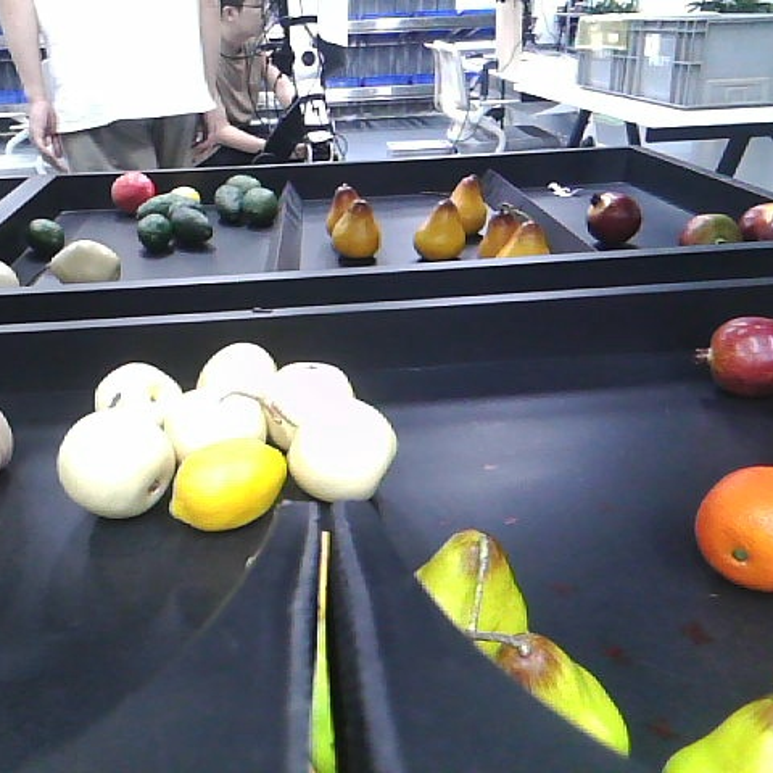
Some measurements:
Operator: If a crop box centered on the yellow-green pear were slid until it was centered on the lemon, would it slide right or left?
Robot: left
Operator: Which one, the yellow-green pear or the lemon, is not the rightmost of the two?
Robot: the lemon
Operator: In standard image coordinates, where y grows downward, which of the yellow-green pear or the green apple has the larger y value?
Robot: the yellow-green pear
